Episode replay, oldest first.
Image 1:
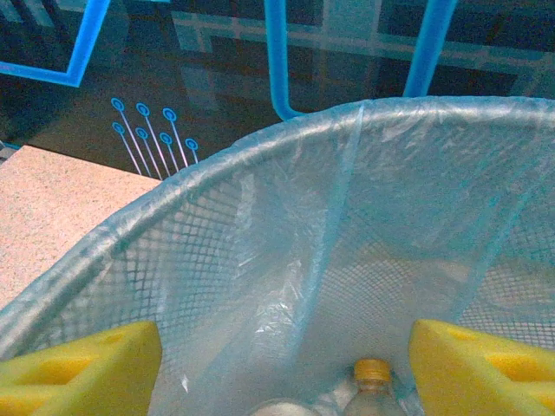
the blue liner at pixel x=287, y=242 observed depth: 136 millimetres
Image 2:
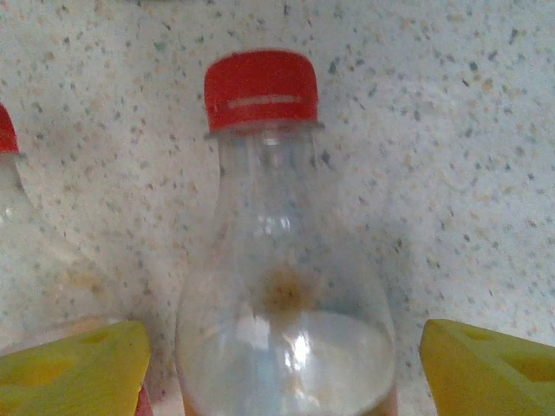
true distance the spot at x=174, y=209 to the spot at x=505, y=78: 126 millimetres
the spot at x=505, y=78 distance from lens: 115 millimetres
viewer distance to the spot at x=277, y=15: 117 millimetres
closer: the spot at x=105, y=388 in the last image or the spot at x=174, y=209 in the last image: the spot at x=105, y=388 in the last image
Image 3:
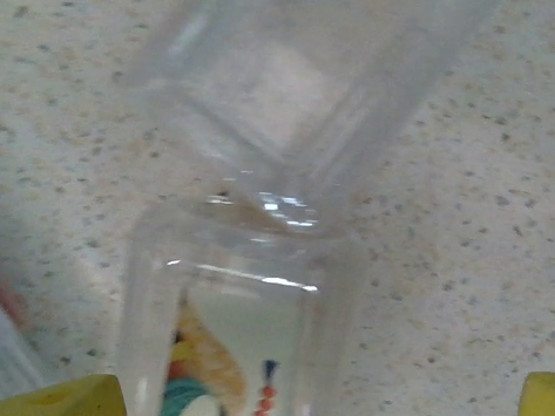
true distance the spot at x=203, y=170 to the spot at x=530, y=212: 111 millimetres
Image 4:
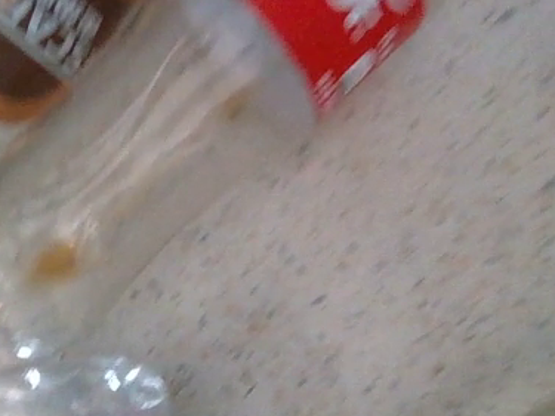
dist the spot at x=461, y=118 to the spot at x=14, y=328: 168 millimetres
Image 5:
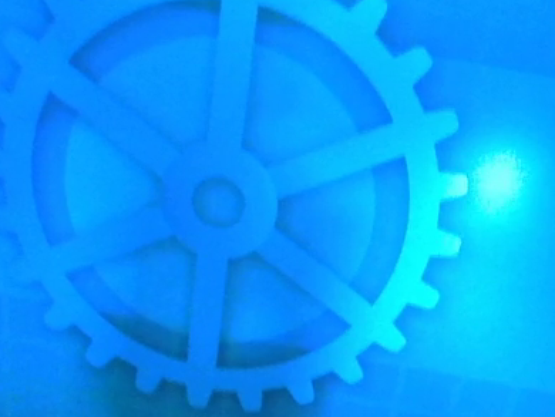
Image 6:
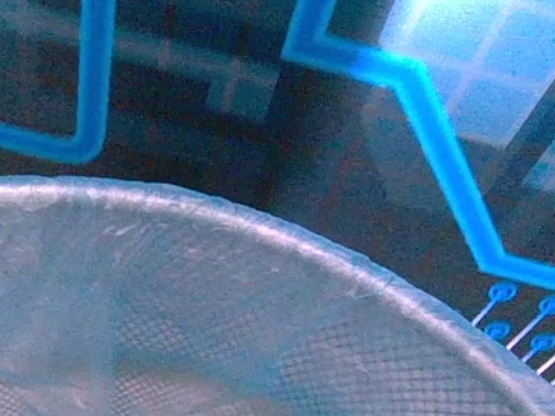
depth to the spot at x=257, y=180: 364 millimetres
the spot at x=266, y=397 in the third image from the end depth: 197 millimetres
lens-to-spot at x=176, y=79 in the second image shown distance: 123 millimetres
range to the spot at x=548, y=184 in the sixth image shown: 353 millimetres
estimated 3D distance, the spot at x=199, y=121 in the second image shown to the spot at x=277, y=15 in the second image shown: 46 millimetres
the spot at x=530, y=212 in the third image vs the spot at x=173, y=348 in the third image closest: the spot at x=173, y=348 in the third image
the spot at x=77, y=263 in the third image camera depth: 162 millimetres
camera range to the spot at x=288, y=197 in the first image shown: 120 millimetres
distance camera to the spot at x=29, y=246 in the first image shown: 436 millimetres
